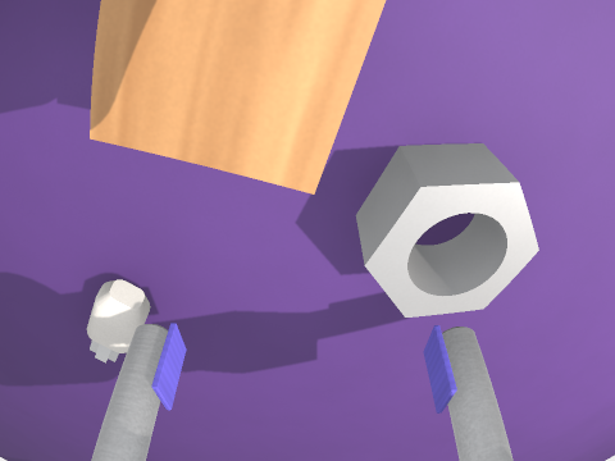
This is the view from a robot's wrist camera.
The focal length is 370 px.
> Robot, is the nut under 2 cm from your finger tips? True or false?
false
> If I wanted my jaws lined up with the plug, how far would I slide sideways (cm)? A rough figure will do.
6 cm left
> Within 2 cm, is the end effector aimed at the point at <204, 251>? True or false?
false
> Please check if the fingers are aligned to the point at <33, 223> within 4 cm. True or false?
false
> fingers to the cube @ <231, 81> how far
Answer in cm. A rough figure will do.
8 cm
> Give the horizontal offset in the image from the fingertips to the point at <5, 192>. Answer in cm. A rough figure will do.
10 cm left
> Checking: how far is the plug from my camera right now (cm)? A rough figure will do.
11 cm
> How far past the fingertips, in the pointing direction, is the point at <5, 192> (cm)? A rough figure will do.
2 cm
